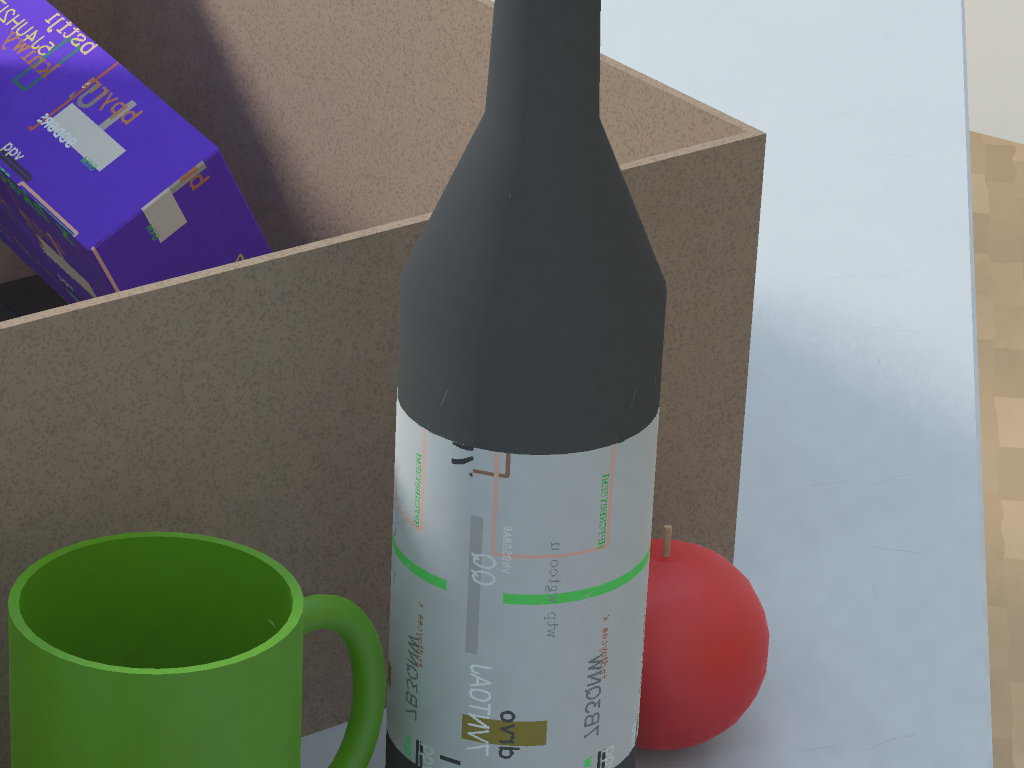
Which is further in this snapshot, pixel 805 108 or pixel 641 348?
pixel 805 108

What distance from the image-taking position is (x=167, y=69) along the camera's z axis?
1502 millimetres

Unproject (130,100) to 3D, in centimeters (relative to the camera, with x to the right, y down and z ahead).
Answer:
(-13.8, -10.2, 134.1)

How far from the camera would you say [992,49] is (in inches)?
153.65

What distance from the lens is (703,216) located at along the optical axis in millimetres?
1211

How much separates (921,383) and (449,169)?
0.217 metres

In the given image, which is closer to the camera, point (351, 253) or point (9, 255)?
point (351, 253)

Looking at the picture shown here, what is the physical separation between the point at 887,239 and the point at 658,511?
0.358 m

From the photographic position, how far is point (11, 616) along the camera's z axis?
3.351ft

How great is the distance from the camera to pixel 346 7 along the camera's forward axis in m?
1.388

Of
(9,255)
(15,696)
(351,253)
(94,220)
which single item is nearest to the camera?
(15,696)

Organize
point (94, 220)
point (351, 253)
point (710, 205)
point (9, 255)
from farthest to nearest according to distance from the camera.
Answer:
point (9, 255) → point (94, 220) → point (710, 205) → point (351, 253)

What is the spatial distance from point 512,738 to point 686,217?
21.0cm

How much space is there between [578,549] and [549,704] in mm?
50

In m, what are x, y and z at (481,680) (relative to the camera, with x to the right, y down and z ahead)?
(-0.009, 0.086, 1.072)

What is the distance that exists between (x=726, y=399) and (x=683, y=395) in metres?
0.020

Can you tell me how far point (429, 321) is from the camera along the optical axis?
103.7 centimetres

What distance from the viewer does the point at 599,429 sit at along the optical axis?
1042 mm

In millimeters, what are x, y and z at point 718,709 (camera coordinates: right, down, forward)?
(65, 102, 1162)

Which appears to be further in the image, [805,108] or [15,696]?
[805,108]

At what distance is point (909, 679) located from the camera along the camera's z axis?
1.236 metres

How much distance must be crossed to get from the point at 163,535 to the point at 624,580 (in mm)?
134

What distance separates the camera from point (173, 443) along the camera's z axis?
110.8 cm
